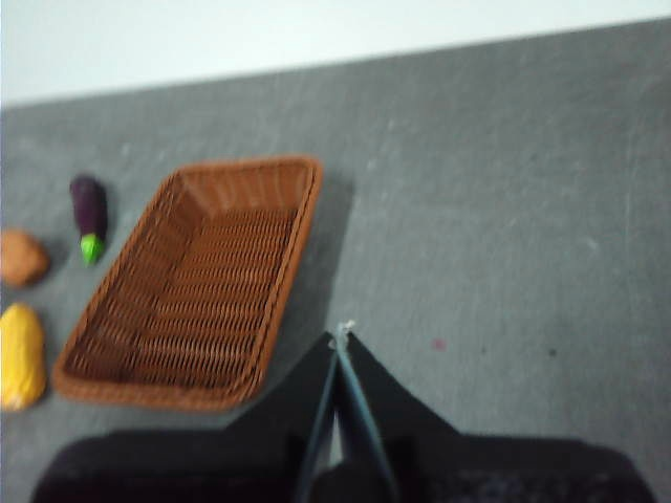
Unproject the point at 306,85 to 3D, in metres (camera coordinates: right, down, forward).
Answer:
(-0.058, -0.255, 0.733)

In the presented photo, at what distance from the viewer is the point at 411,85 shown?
668 mm

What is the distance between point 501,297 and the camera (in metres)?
0.419

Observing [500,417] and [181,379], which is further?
[181,379]

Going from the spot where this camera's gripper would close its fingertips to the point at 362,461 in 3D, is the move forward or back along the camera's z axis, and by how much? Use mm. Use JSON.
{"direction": "back", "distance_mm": 32}

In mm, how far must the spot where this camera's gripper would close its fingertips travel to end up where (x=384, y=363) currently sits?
287

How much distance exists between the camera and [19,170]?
751mm

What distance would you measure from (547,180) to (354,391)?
0.462 metres

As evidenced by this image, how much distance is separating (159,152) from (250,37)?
0.238 m

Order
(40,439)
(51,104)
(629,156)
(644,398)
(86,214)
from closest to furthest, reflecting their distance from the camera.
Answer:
1. (644,398)
2. (40,439)
3. (629,156)
4. (86,214)
5. (51,104)

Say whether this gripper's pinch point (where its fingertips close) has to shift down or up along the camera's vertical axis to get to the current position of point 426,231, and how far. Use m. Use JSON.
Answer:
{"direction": "up", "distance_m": 0.049}

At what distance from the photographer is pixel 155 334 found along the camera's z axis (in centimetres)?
47.3

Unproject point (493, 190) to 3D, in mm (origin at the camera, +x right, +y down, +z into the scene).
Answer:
(159, -64, 502)

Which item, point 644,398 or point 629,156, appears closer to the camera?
point 644,398

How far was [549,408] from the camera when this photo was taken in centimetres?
35.2

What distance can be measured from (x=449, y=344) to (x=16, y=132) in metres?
0.852

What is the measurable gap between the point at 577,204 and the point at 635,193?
0.055 m

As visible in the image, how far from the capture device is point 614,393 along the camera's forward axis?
34.9cm

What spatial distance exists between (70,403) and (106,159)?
0.398 m

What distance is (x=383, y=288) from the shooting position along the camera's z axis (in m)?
0.450

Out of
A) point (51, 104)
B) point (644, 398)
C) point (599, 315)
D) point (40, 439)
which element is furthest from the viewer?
point (51, 104)

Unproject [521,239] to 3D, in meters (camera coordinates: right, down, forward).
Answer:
(0.170, -0.010, 0.454)

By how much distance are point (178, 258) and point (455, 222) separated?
0.305m

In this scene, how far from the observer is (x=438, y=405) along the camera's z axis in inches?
14.52

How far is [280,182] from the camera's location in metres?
0.524

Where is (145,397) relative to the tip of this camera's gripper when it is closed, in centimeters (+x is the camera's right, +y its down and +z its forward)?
(-15.0, 8.2, 23.4)

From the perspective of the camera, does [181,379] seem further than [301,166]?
No
